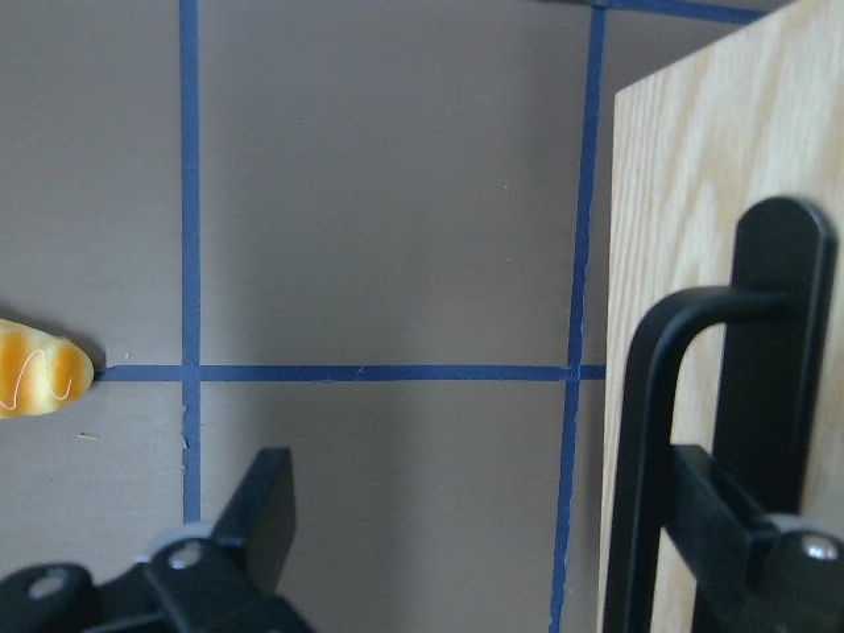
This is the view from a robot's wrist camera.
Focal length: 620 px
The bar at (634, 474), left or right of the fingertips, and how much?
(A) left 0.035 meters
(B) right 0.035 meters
B
